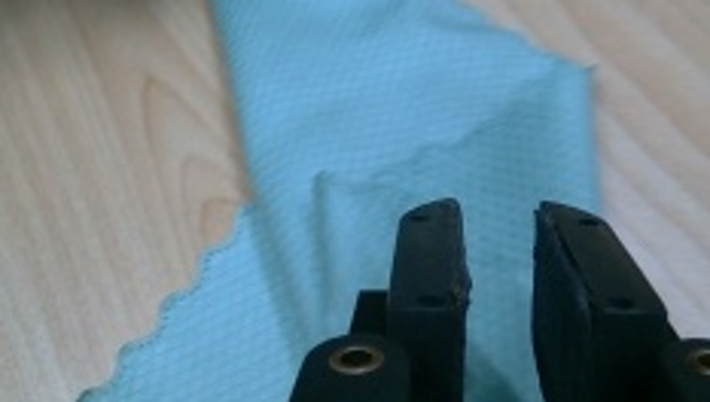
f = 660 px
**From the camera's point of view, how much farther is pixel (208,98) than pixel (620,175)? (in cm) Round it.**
about 3 cm

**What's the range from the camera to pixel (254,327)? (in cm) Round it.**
about 15 cm

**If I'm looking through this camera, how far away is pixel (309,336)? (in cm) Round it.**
about 15 cm

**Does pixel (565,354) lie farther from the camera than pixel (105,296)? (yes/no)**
no

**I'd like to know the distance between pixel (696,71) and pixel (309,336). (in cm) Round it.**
about 13 cm

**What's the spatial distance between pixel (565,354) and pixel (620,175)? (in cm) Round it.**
about 9 cm

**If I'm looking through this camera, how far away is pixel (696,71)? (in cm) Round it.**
about 17 cm

